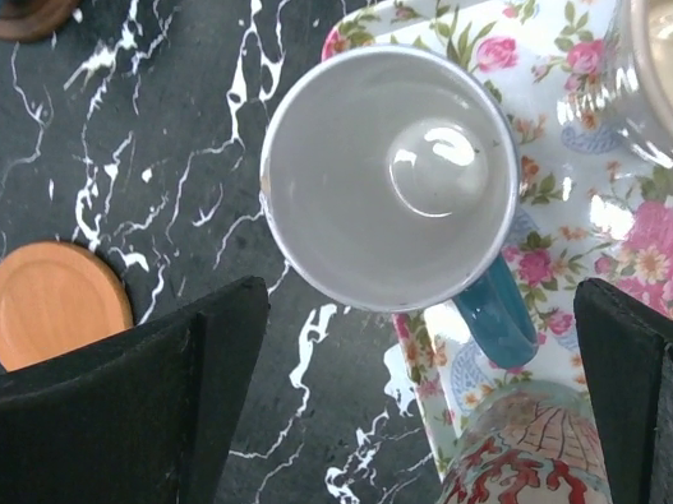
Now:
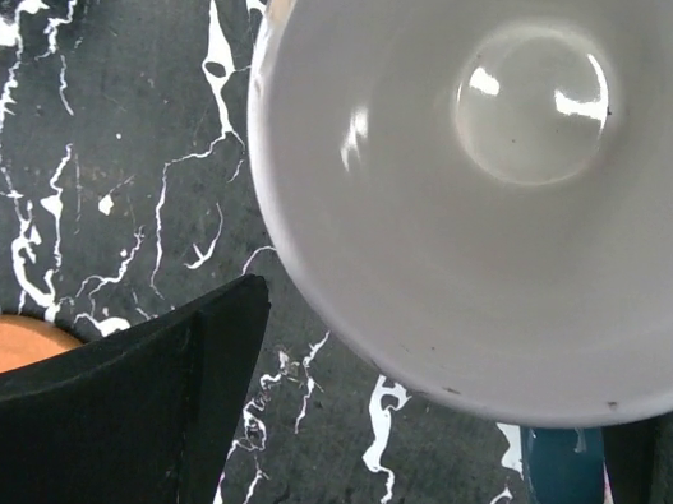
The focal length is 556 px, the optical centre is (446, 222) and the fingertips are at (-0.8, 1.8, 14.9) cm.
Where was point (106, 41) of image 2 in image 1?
[169, 71]
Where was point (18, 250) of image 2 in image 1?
[81, 198]
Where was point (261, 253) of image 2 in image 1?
[243, 220]
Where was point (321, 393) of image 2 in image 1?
[268, 324]
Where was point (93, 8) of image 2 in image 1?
[165, 50]
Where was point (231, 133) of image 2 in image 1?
[237, 139]
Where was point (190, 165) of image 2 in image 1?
[207, 156]
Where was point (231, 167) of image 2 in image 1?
[233, 161]
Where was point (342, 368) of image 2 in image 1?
[286, 306]
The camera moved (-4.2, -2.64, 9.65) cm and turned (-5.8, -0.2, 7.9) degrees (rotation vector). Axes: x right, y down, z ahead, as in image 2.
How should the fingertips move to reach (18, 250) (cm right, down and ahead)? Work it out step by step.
Same point in image 1: (81, 198)
Lens distortion: small
Corrected for the turn = (81, 198) rotated by (5.8, 0.2, -7.9) degrees = (78, 192)
Parallax in x = 78 - 18 = 60 px
Pixels from centre = 78 - 446 = -368 px
Depth = (focal length × move right - pixels from centre × move ahead) / parallax = (556 × (-4.2) - (-368) × 9.65) / 60 = (-2335.2 - (-3551.2)) / 60 = 1216 / 60 = 20.3 cm
Right of the camera ≈ -15.9 cm
Down from the camera ≈ 1.0 cm
Offset = (right, down, depth) - fingertips = (-15.9, 1.0, 20.3) - (-0.8, 1.8, 14.9) = (-15.1, -0.8, 5.4) cm
Between the fingers? no
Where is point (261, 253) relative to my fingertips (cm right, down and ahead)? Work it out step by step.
Same point in image 1: (243, 220)
Lens distortion: small
Corrected for the turn = (243, 220) rotated by (5.8, 0.2, -7.9) degrees = (242, 192)
Parallax in y = 192 - 253 = -61 px
Pixels from centre = 192 - 222 = -30 px
Depth = (focal length × move down - pixels from centre × move ahead) / parallax = (556 × (-2.64) - (-30) × 9.65) / (-61) = (-1467.84 - (-289.5)) / (-61) = -1178.34 / (-61) = 19.3 cm
Right of the camera = (x - centre x) × depth / focal length = (261 - 446) × 19.3 / 556 = -6.4 cm
Down from the camera = (y - centre y) × depth / focal length = (253 - 222) × 19.3 / 556 = 1.1 cm
Offset = (right, down, depth) - fingertips = (-6.4, 1.1, 19.3) - (-0.8, 1.8, 14.9) = (-5.6, -0.7, 4.4) cm
Between the fingers? no
